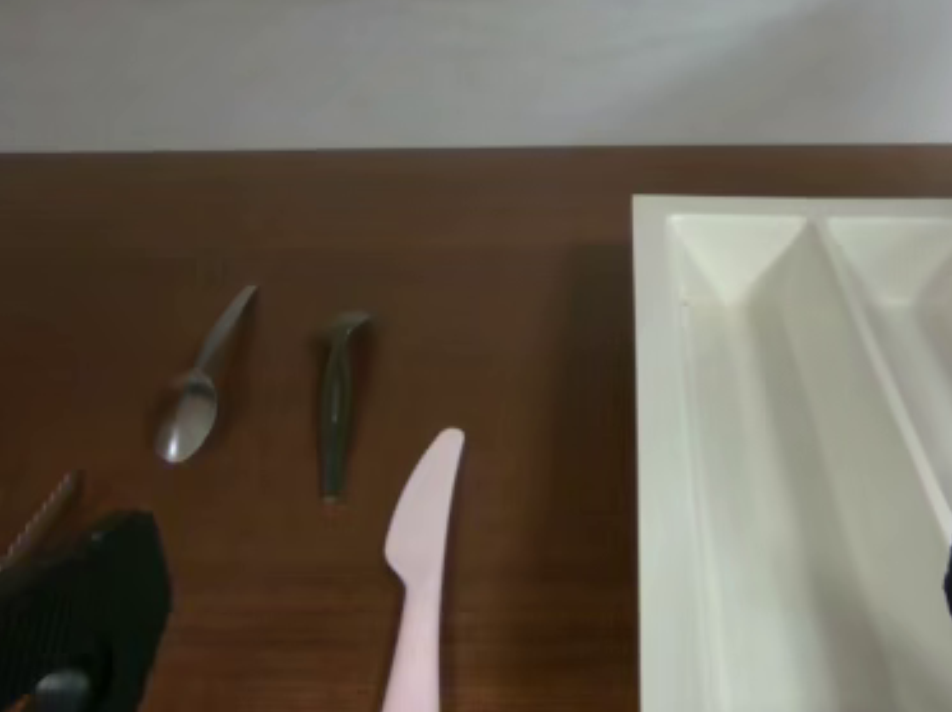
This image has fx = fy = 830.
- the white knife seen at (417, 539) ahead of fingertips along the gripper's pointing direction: 0.157 m.
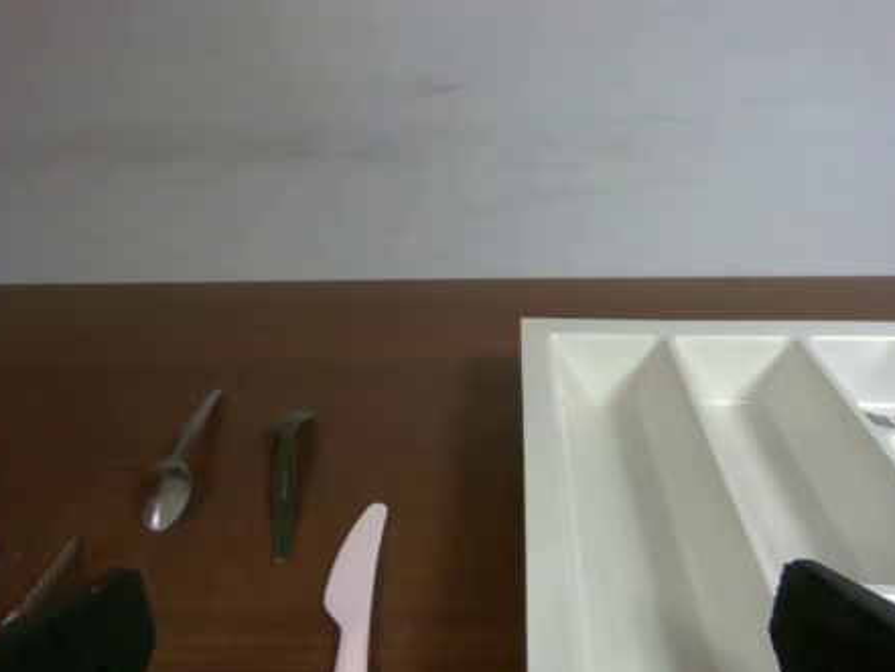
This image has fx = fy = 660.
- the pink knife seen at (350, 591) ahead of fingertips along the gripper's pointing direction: 0.157 m.
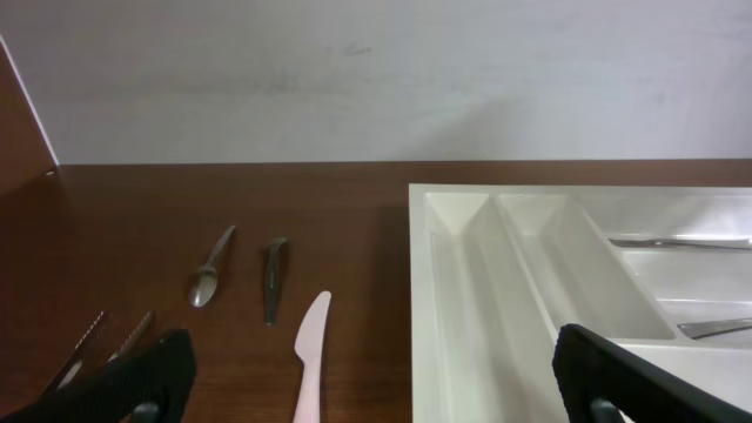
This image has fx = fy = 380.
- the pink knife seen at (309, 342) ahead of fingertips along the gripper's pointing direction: 0.157 m.
